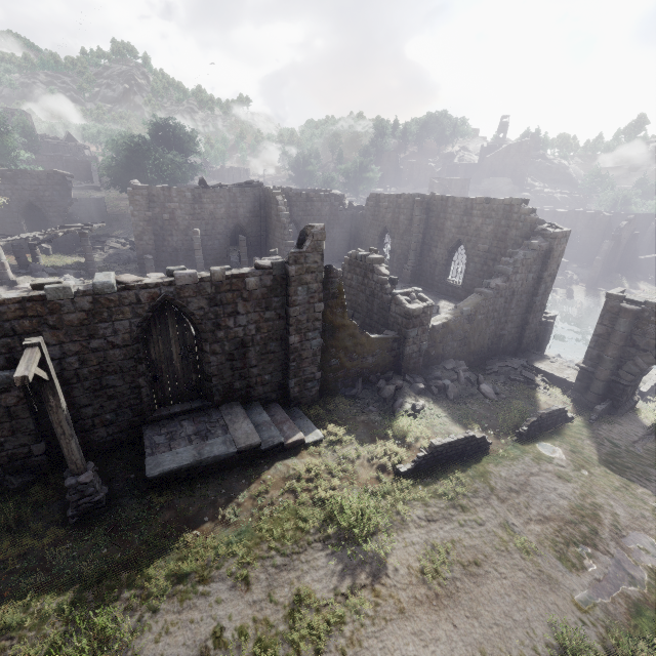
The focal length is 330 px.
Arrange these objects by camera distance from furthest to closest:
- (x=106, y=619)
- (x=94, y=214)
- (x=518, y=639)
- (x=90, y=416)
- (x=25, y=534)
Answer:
(x=94, y=214)
(x=90, y=416)
(x=25, y=534)
(x=518, y=639)
(x=106, y=619)

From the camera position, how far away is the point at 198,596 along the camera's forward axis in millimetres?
6688

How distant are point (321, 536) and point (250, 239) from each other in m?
26.1

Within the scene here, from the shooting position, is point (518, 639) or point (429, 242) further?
point (429, 242)

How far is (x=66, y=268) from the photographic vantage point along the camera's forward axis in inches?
952

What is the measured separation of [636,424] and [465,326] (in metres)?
8.54

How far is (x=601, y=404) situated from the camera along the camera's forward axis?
49.1 ft

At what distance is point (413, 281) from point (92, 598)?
83.9 feet

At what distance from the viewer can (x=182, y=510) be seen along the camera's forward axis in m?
8.65

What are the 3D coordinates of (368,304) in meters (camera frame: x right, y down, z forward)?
(2.14, -1.22, 17.30)

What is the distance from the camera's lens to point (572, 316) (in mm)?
36906

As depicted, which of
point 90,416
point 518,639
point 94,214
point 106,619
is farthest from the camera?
point 94,214

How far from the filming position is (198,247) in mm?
24906

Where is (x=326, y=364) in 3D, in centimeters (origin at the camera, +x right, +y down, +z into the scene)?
(-6, 148, 1331)

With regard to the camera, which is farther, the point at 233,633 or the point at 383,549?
the point at 383,549

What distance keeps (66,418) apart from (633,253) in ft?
205

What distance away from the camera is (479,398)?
15.3 meters

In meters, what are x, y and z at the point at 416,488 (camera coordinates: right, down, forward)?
(2.63, 4.76, 9.73)

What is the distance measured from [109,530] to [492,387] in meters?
15.7

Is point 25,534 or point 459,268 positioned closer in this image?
point 25,534

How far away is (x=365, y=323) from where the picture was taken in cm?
1783

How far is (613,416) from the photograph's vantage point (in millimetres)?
15312

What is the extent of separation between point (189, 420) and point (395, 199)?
24.4m
